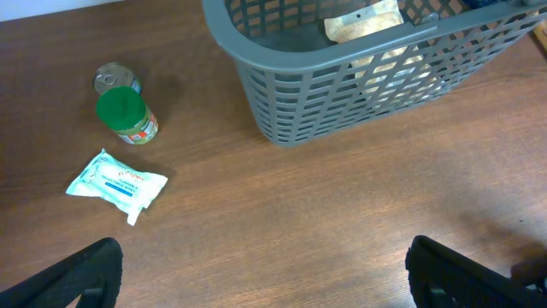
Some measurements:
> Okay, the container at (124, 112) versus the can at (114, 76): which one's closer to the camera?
The container
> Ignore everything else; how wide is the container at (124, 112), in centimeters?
6.2 cm
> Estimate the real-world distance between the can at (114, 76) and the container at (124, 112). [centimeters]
12.5 cm
